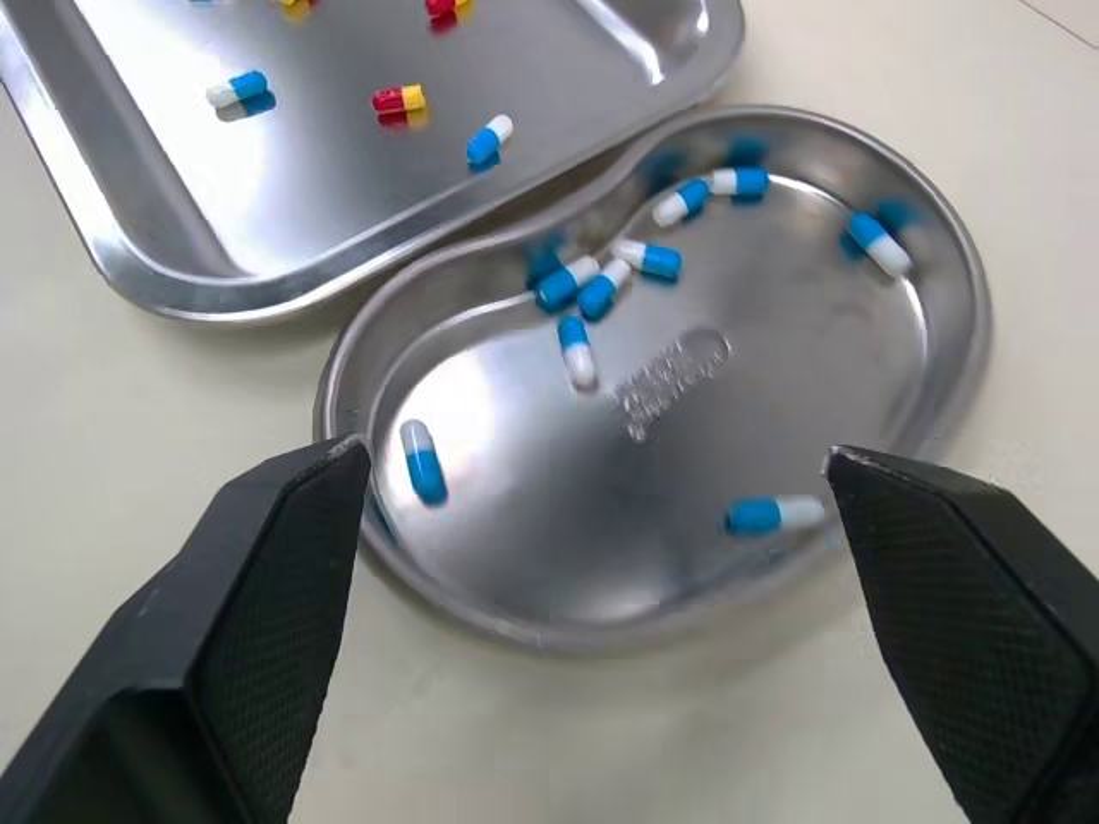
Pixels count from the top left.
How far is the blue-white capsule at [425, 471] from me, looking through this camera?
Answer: 0.167 m
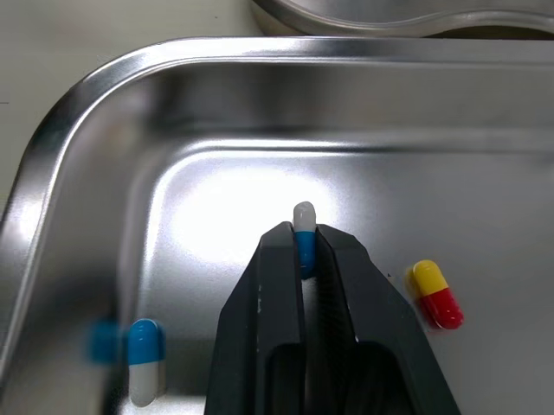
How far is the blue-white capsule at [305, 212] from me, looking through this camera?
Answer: 0.105 m
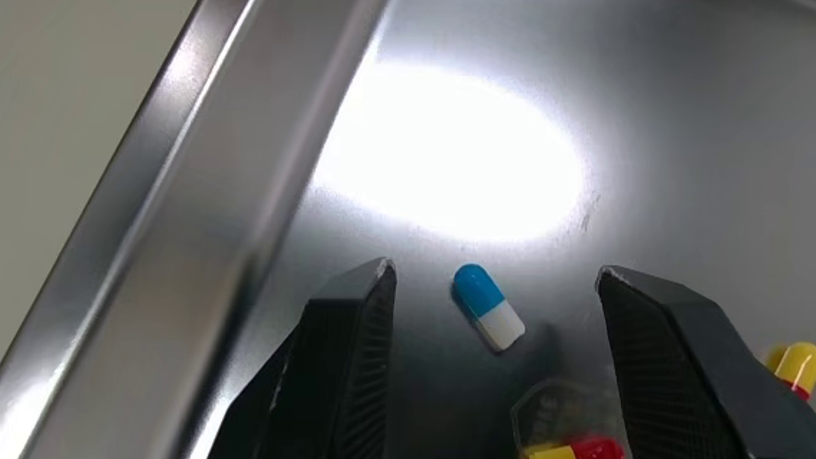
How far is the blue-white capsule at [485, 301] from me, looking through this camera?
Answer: 0.118 m
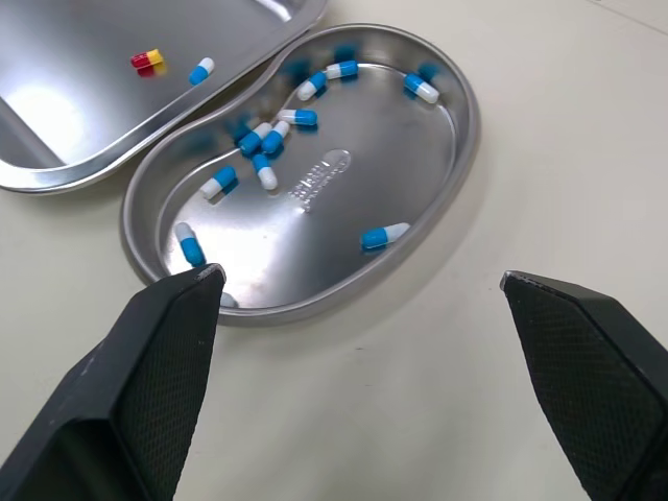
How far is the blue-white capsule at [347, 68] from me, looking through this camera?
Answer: 0.225 m
